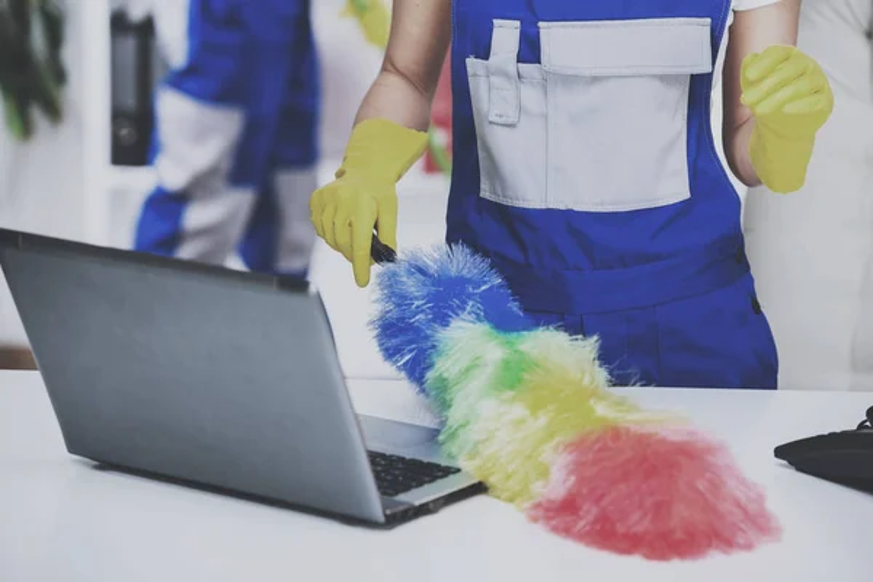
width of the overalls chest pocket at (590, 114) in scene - 0.28 m
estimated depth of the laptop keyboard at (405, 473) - 1.62 m
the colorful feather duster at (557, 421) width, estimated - 0.16 m
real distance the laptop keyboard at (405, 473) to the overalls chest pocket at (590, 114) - 0.65 m
